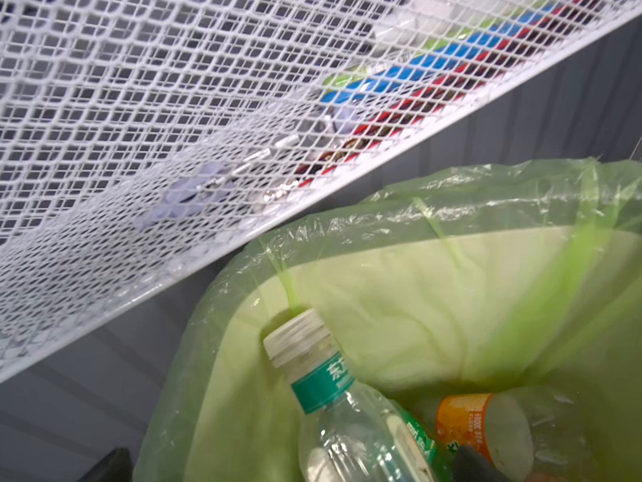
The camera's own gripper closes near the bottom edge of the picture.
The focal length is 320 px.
> How much farther forward along the gripper's pointing direction is the bottle at [521, 426] than the fingertips (cm)? Format: JSON
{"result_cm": 9.1}
> Left or right: which way must the jaws travel to line up with the bottle at [521, 426]? Format: JSON
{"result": "right"}
